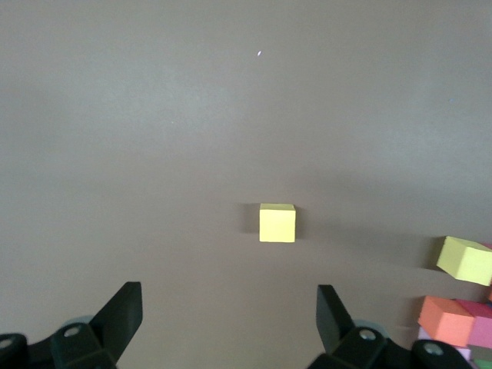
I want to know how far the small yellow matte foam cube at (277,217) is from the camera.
Depth: 53.1 cm.
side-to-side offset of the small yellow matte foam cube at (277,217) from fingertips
6.2 cm to the right to line up with the small yellow matte foam cube at (277,217).
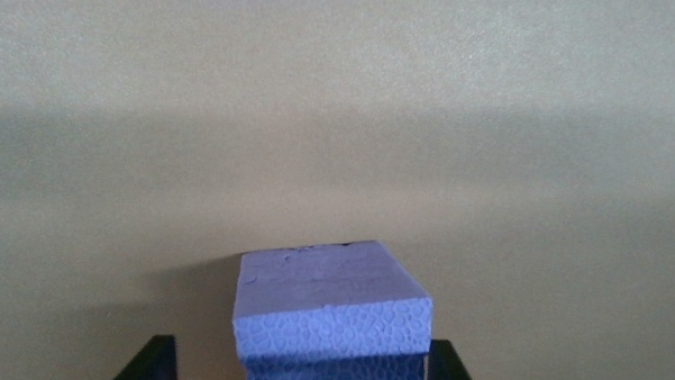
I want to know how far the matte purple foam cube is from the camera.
Depth: 12.4 cm.
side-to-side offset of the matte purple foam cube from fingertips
1.1 cm to the right to line up with the matte purple foam cube.
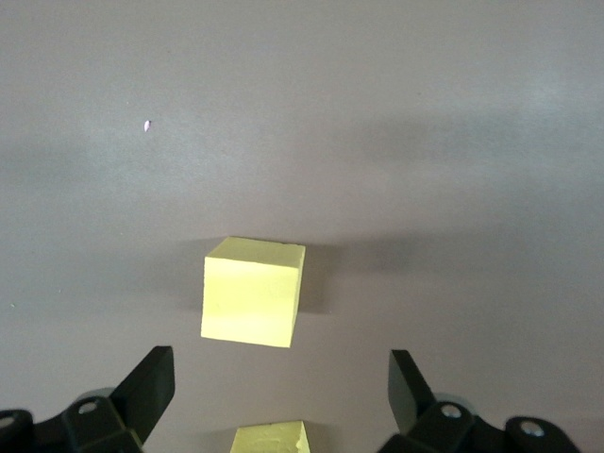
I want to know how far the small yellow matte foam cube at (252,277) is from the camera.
Depth: 24.6 cm.
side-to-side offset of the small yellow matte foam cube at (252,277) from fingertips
2.5 cm to the left to line up with the small yellow matte foam cube at (252,277).
